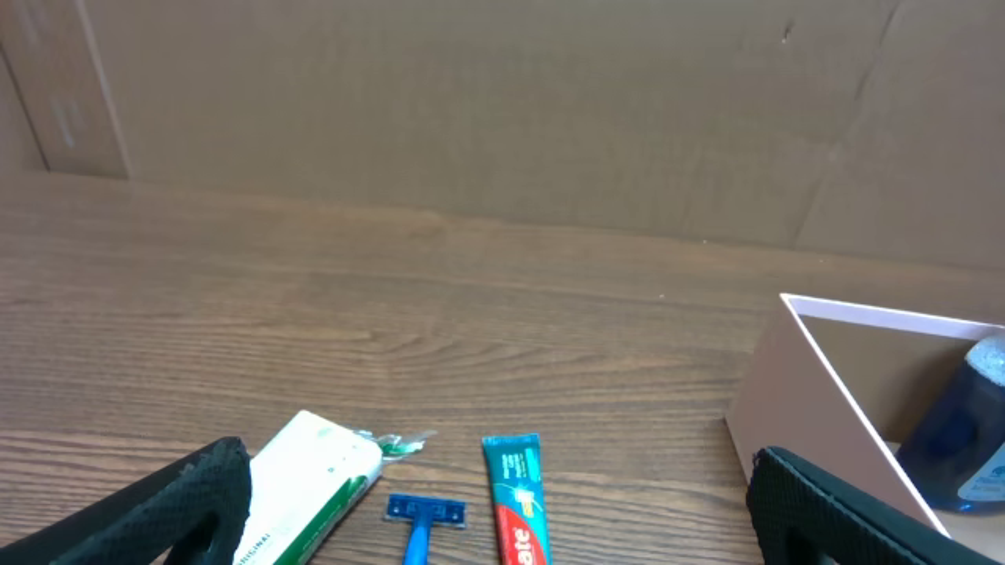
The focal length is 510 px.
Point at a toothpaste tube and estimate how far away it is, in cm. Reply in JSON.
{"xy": [511, 452], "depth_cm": 29.9}
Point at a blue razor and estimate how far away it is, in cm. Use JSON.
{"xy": [420, 510], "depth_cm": 26.0}
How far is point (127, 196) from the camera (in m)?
0.562
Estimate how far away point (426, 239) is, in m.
0.550
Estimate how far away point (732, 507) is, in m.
0.294
